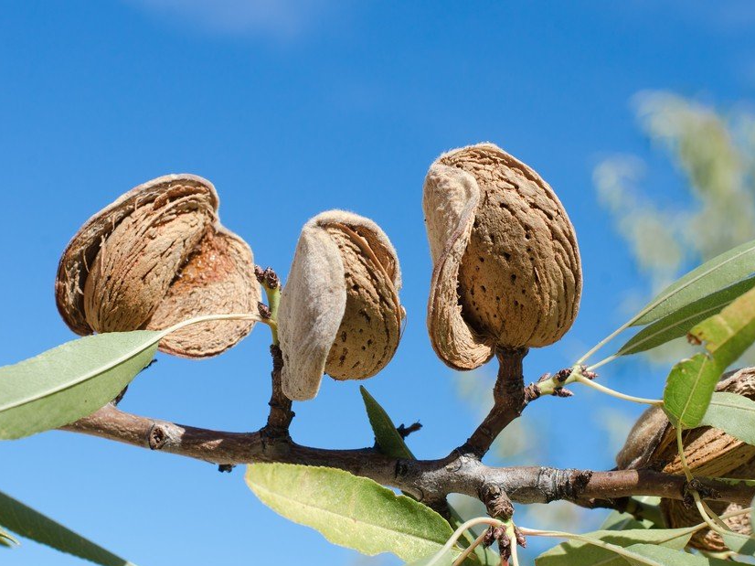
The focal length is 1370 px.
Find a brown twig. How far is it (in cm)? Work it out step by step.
Location: (502, 402)
Edge pixels: (477, 457), (524, 348)
Apparent size = sqrt((524 - 477)^2 + (457 - 348)^2) = 119 px
Real size ≈ 2.1 cm
Depth = focal length * real size / apparent size = 1370 * 2.1 / 119 = 24.2 cm
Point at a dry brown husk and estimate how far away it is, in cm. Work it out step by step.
Location: (496, 257)
Edge pixels: (483, 144), (509, 348)
Apparent size = sqrt((509 - 483)^2 + (348 - 144)^2) = 206 px
Real size ≈ 3.5 cm
Depth = focal length * real size / apparent size = 1370 * 3.5 / 206 = 23.3 cm
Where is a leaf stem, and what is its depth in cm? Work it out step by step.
Location: (614, 392)
Edge pixels: (567, 381), (660, 404)
Apparent size = sqrt((660 - 567)^2 + (404 - 381)^2) = 96 px
Real size ≈ 1.6 cm
Depth = focal length * real size / apparent size = 1370 * 1.6 / 96 = 22.8 cm
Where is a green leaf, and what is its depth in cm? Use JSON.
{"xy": [713, 307], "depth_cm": 23.9}
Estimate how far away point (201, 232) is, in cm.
27.0
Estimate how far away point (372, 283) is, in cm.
22.2
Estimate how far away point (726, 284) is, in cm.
23.4
